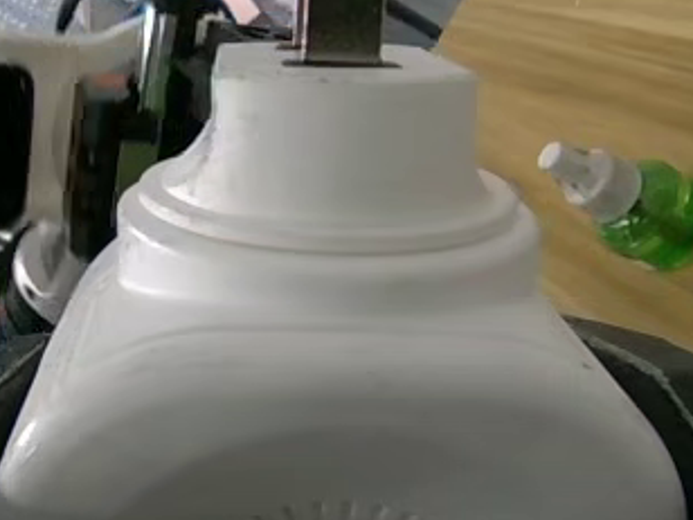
Q1. Is the white cap at (599, 183) more than 5 centimetres wide, edge to edge?
A1. No

Q2. How much length does the white cap at (599, 183) have?
A2. About 4.2 centimetres, I think.

Q3. Say the depth of the white cap at (599, 183).
A3. Around 37.6 centimetres.

Q4. If I'm looking through this camera, how far away is the green bottle?
A4. It's 37.7 centimetres away.

Q5. Report the point-to-point distance between the white cap at (599, 183) and the green bottle at (655, 217).
A5. Roughly 2.9 centimetres in a straight line.

